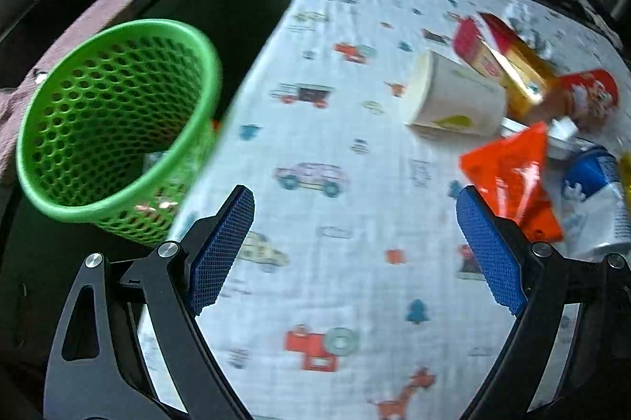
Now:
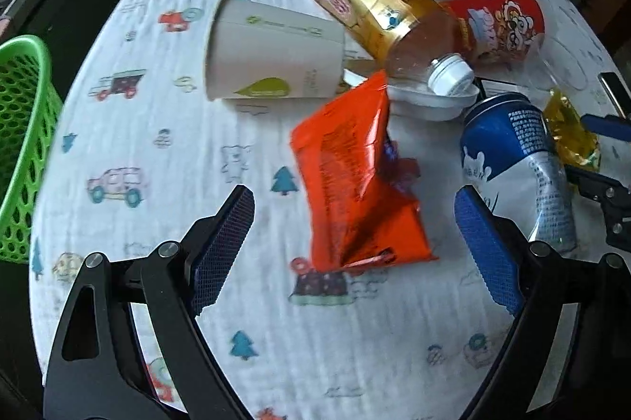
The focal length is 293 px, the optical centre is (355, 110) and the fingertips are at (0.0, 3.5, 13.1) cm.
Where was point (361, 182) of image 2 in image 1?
[524, 197]
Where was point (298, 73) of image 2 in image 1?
[478, 116]
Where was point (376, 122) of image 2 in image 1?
[538, 157]
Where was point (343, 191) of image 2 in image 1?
[510, 202]
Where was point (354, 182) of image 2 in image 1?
[519, 197]
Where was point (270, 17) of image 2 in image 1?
[465, 73]
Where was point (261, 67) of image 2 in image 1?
[458, 107]
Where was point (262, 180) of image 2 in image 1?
[441, 188]
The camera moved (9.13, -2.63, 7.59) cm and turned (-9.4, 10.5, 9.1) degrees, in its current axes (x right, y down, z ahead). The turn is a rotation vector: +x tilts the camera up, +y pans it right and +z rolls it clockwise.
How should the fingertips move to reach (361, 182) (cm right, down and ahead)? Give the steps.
In image 1: (524, 197)
Lens distortion: too large to triangulate
Depth by eye: about 12.8 cm
Right of the camera = (x - centre x) * depth / focal length = (361 - 355) * 12.8 / 293 = 0.3 cm
Down from the camera = (y - centre y) * depth / focal length = (182 - 110) * 12.8 / 293 = 3.1 cm
From the fingertips = (right, down, depth) - fingertips = (0.3, 3.1, 12.8) - (0.0, 3.5, 13.1) = (0.3, -0.4, -0.3) cm
Between the fingers? yes
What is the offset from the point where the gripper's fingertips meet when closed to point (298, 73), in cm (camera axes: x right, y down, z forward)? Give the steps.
In image 1: (478, 116)
Lens distortion: too large to triangulate
Depth by eye: about 17.3 cm
Right of the camera = (x - centre x) * depth / focal length = (298 - 355) * 17.3 / 293 = -3.4 cm
Down from the camera = (y - centre y) * depth / focal length = (73 - 110) * 17.3 / 293 = -2.2 cm
From the fingertips = (right, down, depth) - fingertips = (-3.4, -2.2, 17.3) - (0.0, 3.5, 13.1) = (-3.4, -5.7, 4.2) cm
Between the fingers? no
